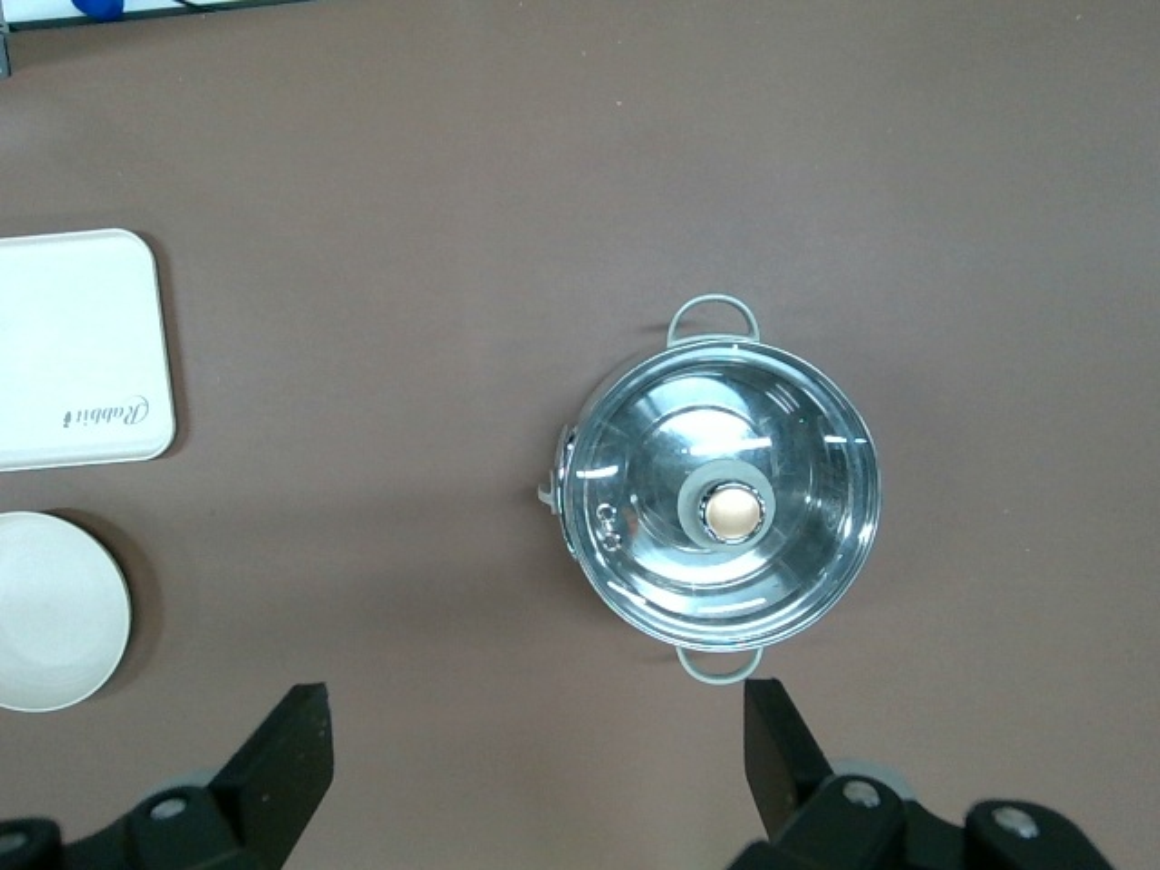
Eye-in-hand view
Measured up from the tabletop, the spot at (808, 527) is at 7.9cm.
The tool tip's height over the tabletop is 50.5cm.
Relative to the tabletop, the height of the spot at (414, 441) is 0.0cm.
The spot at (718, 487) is 17.5cm above the tabletop.
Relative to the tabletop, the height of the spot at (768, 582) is 7.7cm.
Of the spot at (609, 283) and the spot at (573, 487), the spot at (573, 487) is higher.
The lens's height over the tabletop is 66.3cm.
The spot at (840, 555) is 11.6cm above the tabletop.
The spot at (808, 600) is 11.5cm above the tabletop.
